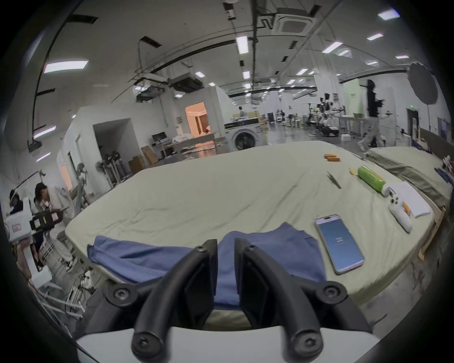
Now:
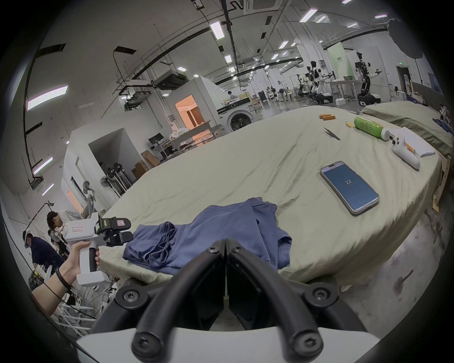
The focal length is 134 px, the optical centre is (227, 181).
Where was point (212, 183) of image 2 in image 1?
[206, 207]
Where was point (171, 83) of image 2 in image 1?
[186, 86]
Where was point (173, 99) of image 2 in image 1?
[185, 102]
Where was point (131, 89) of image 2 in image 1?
[147, 82]
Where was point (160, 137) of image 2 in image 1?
[164, 136]
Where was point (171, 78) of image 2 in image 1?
[187, 81]
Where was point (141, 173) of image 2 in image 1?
[138, 169]
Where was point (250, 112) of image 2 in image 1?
[257, 133]
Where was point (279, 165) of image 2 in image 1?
[276, 204]
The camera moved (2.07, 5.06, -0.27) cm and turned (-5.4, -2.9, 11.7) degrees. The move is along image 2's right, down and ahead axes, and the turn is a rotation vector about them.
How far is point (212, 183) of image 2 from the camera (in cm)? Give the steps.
Same point in image 1: (206, 207)
Lens distortion: small
Corrected for the turn = (206, 207) rotated by (5.4, 2.9, -11.7) degrees = (217, 197)
Disparity in y = 197 − 183 = 14 px
Pixels from centre = 197 − 181 = 16 px
Depth = (focal length × move down − pixels from centre × move ahead) / disparity = (134 × 5.06 − 16 × (-0.27)) / 14 = (678.04 − (-4.32)) / 14 = 682.36 / 14 = 48.7 cm
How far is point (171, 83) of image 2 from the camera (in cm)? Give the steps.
Same point in image 1: (186, 86)
Lens distortion: too large to triangulate
Estimated depth ≈ 476.5 cm
